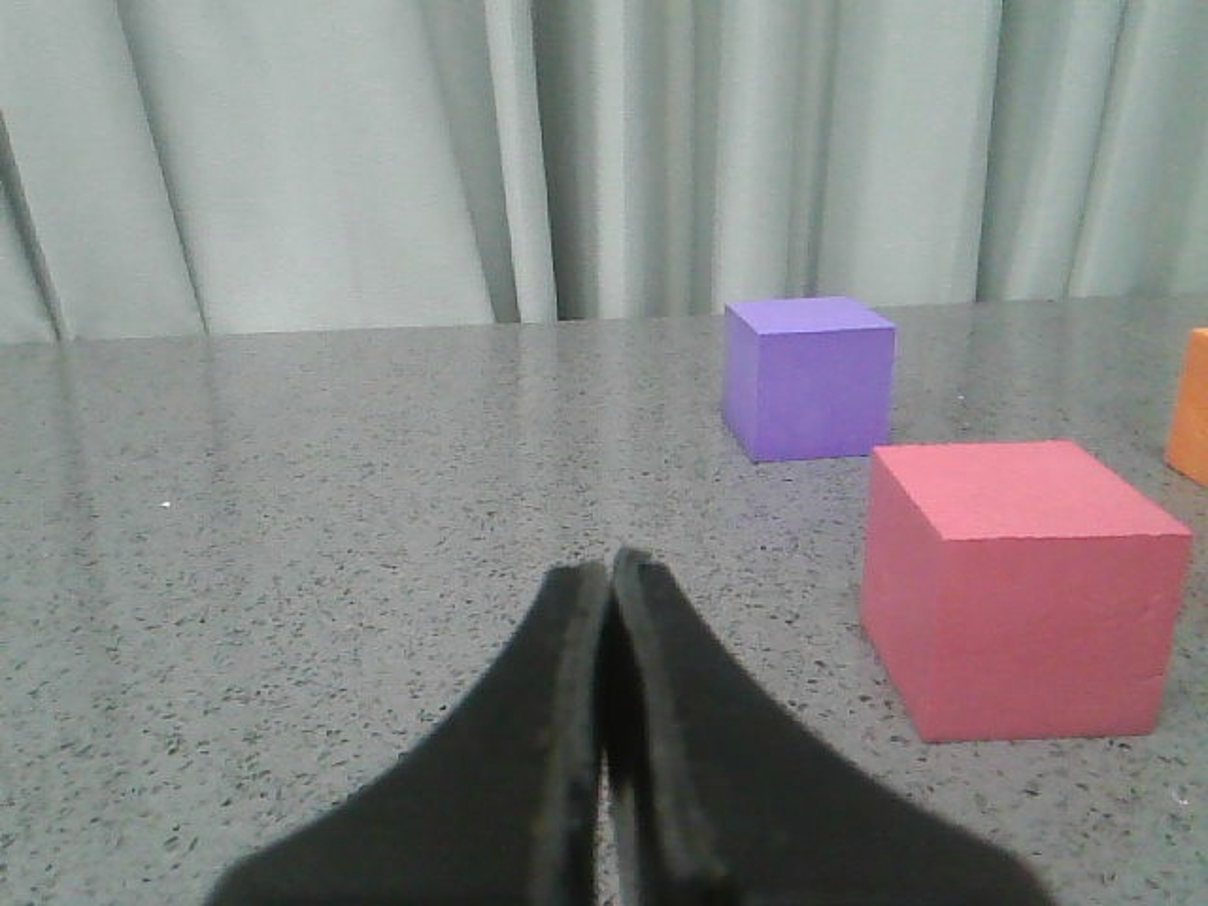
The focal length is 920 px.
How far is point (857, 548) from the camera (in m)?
0.337
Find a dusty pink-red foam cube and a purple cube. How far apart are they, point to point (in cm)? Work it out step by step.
Dusty pink-red foam cube: at (1022, 595), depth ~ 22.5 cm
Purple cube: at (806, 359), depth ~ 39.7 cm
Offset across the image ~ 6.8 cm
Depth offset = 39.7 - 22.5 = 17.2 cm
Distance = sqrt(offset across the image**2 + depth offset**2) = sqrt(6.8**2 + 17.2**2) = 18.5 cm
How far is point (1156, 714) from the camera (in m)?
0.238
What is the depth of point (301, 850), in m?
0.061
